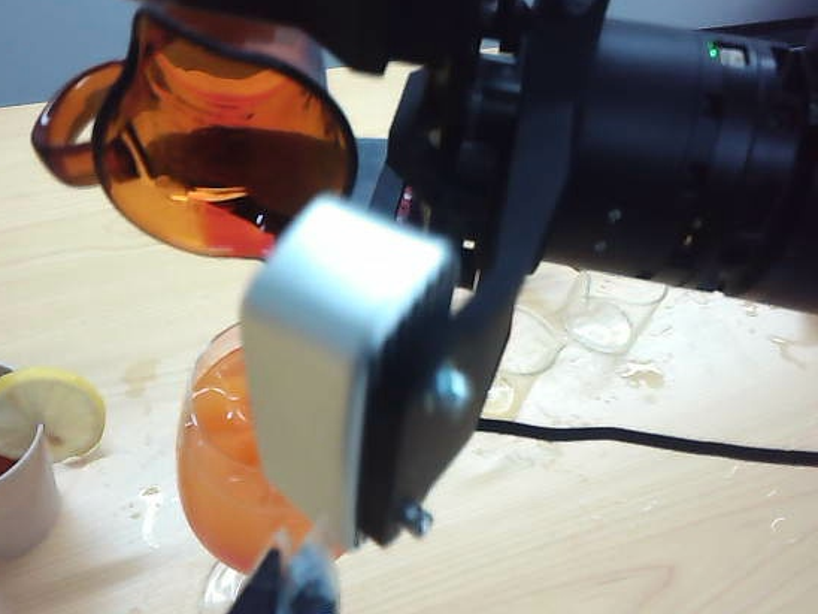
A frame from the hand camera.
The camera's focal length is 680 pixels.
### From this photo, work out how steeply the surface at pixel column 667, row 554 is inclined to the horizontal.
0 degrees

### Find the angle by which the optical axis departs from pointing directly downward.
43 degrees

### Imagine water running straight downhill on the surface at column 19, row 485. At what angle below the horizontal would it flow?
83 degrees

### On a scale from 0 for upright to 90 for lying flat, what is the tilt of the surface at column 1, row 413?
21 degrees

